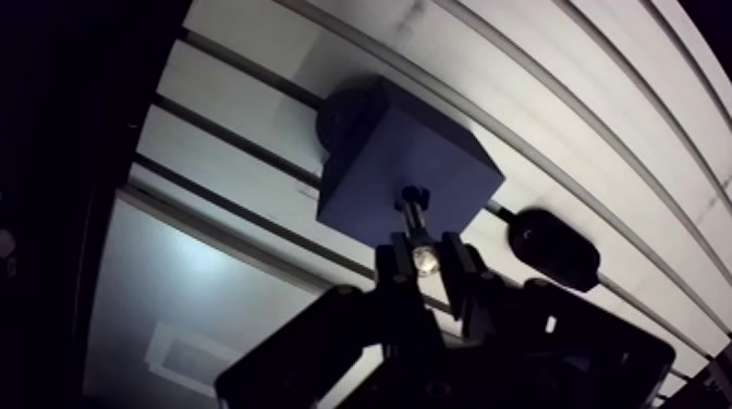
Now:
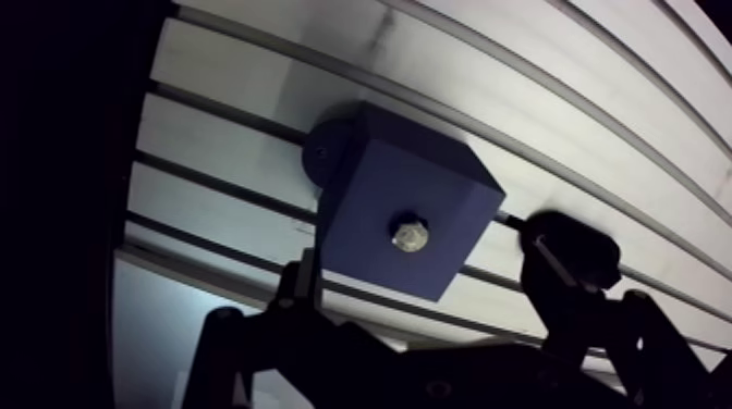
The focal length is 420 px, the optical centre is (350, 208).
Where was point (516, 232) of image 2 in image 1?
[506, 223]
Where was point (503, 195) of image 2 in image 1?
[502, 179]
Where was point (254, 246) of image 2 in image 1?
[254, 202]
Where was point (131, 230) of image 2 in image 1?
[136, 172]
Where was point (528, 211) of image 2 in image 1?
[520, 206]
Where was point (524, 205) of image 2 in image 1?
[517, 199]
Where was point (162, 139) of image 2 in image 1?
[183, 86]
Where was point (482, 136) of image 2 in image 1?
[486, 127]
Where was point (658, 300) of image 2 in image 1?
[629, 314]
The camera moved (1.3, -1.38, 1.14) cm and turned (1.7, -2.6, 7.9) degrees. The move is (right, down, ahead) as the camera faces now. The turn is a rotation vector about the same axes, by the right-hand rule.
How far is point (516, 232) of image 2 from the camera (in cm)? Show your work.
In image 1: (506, 223)
Lens distortion: too large to triangulate
Depth: about 29.2 cm
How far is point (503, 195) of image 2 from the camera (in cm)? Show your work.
In image 1: (502, 179)
Lens distortion: too large to triangulate
Depth: about 19.8 cm
